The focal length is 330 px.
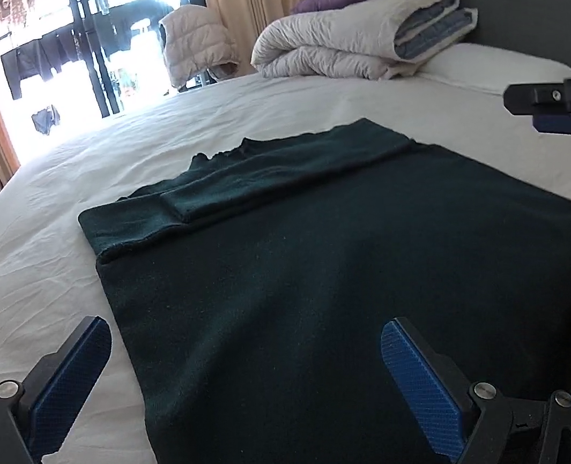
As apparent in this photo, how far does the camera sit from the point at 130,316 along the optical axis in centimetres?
24.4

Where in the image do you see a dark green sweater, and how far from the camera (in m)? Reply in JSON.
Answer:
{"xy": [341, 286], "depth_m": 0.242}

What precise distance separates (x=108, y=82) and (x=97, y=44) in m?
0.320

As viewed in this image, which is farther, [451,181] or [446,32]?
[446,32]

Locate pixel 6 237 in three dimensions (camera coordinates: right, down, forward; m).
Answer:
(-0.469, 0.010, 0.411)

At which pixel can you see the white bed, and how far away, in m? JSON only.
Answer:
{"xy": [3, 286], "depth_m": 0.297}

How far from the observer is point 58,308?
10.44 inches

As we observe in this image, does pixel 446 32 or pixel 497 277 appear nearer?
pixel 497 277

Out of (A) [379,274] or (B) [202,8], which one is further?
(B) [202,8]

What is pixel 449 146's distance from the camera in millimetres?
468

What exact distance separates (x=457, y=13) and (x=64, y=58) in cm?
340.9

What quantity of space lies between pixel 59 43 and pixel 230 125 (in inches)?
123.88

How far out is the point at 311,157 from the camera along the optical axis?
18.03 inches

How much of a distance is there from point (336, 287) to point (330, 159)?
24.2 cm

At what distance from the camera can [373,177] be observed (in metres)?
0.389

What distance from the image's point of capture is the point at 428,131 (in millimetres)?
540

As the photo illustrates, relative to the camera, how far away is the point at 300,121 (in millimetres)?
681

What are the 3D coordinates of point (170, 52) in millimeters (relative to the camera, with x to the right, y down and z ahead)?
(-748, -1217, 1890)

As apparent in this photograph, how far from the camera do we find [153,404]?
175 mm
